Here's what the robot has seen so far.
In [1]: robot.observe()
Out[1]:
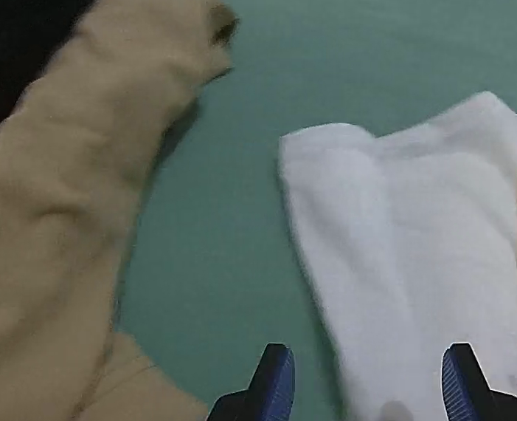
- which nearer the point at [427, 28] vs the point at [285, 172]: The point at [285, 172]
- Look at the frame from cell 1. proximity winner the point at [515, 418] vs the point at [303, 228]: The point at [515, 418]
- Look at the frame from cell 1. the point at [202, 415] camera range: 148 mm
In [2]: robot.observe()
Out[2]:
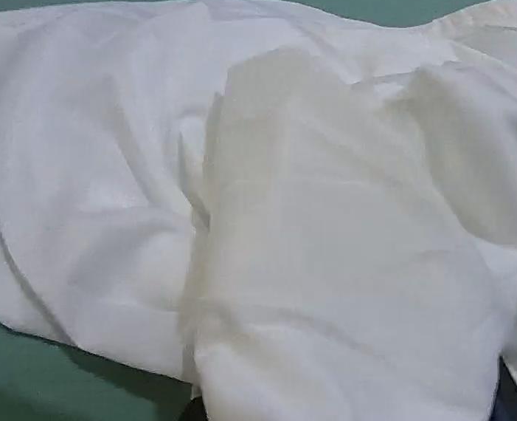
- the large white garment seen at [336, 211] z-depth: 104 mm
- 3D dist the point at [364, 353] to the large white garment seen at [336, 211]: 34 mm
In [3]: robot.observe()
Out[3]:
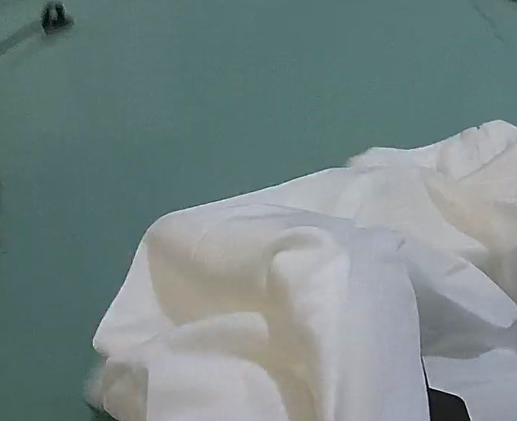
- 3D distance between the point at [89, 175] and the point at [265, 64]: 216 mm
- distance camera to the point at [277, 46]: 450 mm
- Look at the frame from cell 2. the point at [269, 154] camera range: 113 mm
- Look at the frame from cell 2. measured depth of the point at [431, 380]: 83 mm
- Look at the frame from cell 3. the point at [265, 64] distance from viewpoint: 419 mm
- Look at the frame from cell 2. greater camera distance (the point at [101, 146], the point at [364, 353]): The point at [101, 146]
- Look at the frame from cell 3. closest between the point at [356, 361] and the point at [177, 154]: The point at [356, 361]
